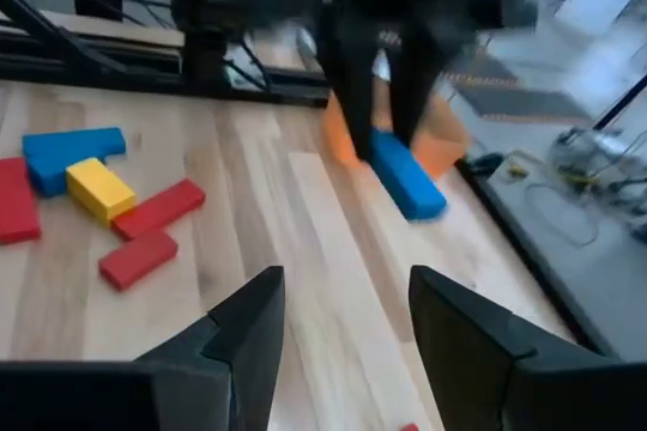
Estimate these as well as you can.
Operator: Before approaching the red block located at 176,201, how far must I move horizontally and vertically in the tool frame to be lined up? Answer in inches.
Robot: 5.5 inches left, then 2.5 inches down
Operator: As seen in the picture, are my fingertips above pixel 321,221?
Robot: no
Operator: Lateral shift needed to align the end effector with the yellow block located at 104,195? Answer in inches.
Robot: 7.6 inches left
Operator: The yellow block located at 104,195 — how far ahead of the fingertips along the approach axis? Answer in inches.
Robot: 9.1 inches
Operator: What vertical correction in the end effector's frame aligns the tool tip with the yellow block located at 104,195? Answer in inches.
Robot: 1.8 inches down
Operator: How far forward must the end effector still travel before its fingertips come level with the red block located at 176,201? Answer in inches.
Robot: 10.4 inches
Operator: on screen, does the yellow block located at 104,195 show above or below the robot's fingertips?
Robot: above
